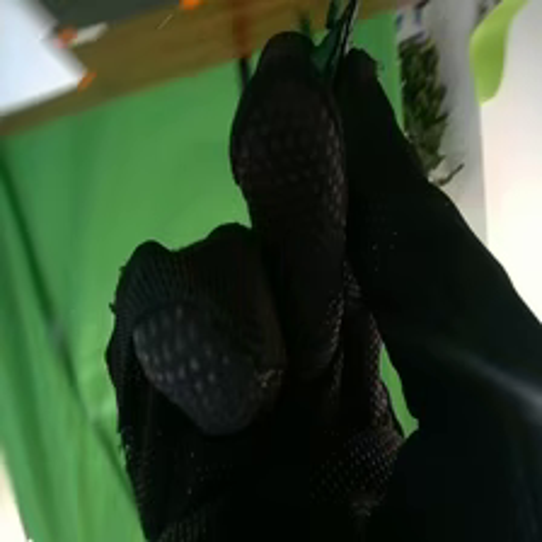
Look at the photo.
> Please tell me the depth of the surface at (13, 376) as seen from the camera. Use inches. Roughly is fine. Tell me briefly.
44 in.
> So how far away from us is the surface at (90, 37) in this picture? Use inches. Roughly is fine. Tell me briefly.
10 in, roughly.
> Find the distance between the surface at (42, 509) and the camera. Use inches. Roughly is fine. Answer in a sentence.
It's roughly 47 in from the lens.
